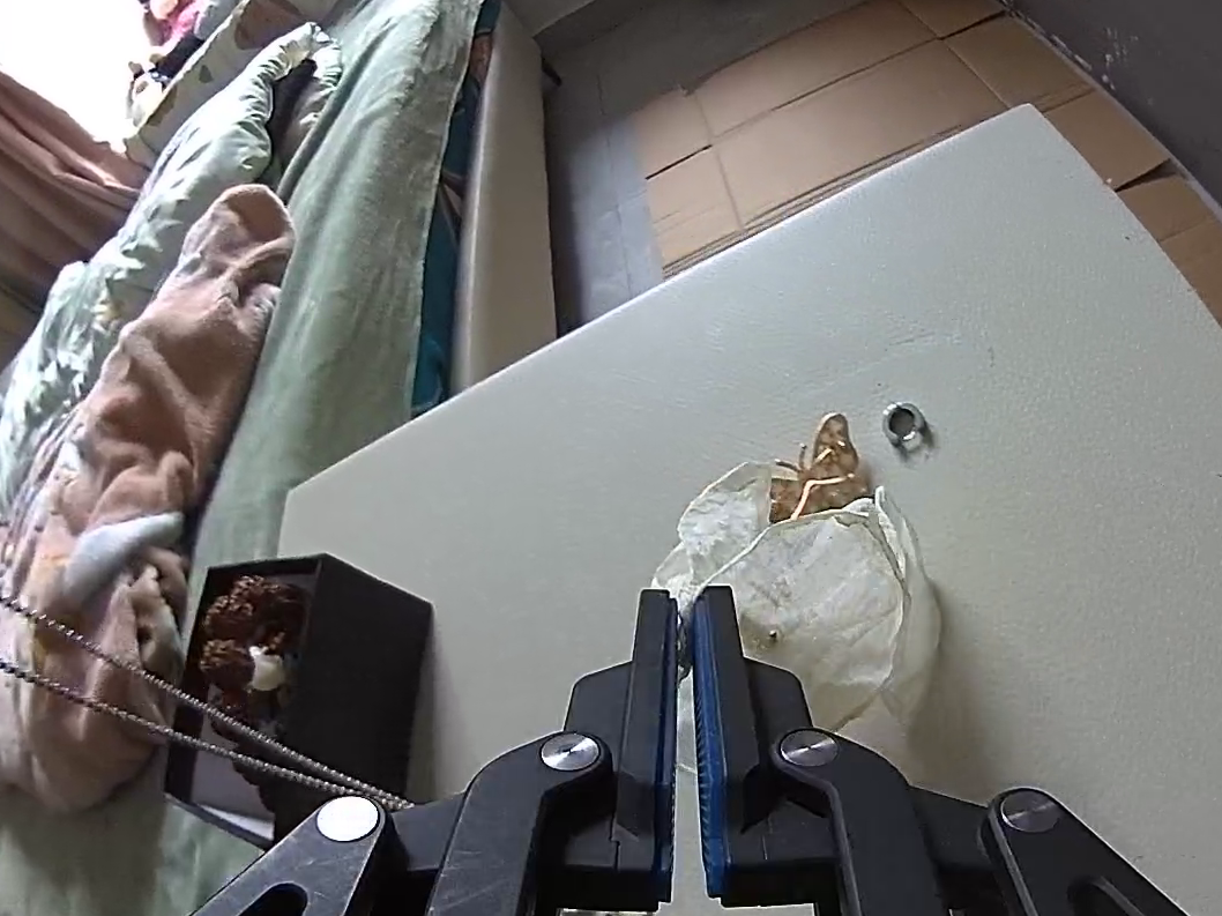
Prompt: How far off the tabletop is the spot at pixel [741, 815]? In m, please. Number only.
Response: 0.115

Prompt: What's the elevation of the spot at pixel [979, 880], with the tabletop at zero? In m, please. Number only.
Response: 0.109

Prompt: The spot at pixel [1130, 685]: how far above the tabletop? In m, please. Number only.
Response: 0.000

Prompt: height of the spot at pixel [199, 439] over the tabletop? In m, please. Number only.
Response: 0.031

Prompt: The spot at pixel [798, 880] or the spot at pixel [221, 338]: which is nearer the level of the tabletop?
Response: spot at pixel [221, 338]

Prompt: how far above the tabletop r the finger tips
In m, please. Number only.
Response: 0.079

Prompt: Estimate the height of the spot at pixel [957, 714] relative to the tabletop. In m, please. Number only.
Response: 0.000

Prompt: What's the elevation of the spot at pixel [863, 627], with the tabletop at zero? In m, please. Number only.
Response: 0.051

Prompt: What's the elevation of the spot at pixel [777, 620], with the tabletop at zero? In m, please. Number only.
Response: 0.059

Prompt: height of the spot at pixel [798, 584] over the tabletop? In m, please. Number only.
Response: 0.056

